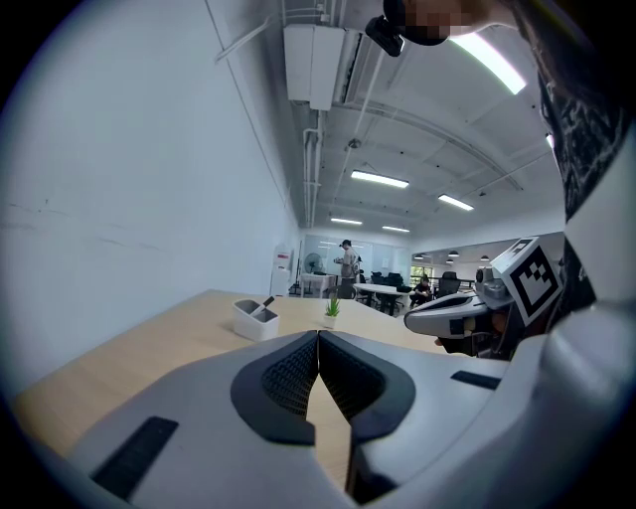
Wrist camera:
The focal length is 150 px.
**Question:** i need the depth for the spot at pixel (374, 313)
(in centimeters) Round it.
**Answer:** Its depth is about 78 centimeters.

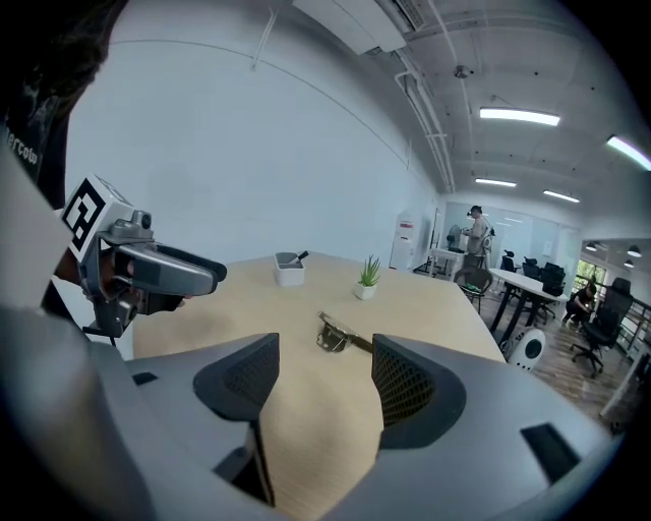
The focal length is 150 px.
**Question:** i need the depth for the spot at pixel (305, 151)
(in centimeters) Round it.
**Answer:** Its depth is about 102 centimeters.

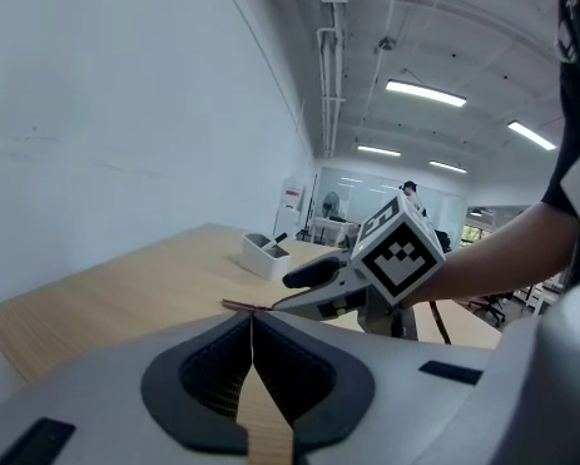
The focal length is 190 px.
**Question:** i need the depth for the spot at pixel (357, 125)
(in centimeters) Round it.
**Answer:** Its depth is about 481 centimeters.

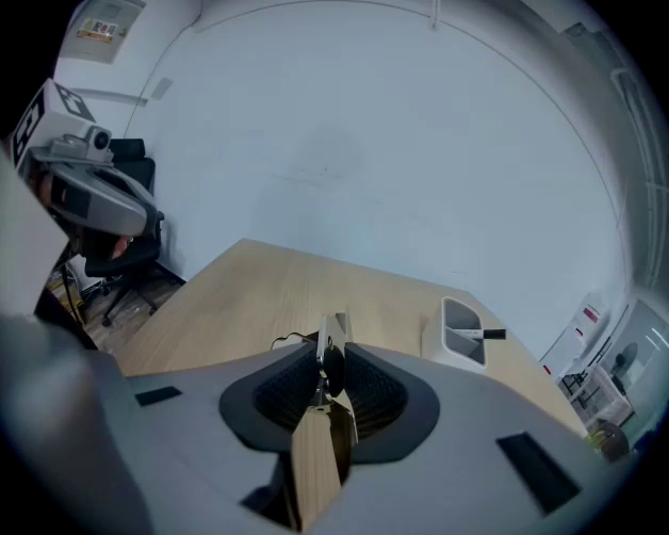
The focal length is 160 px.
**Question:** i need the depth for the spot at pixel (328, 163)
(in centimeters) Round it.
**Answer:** Its depth is about 60 centimeters.

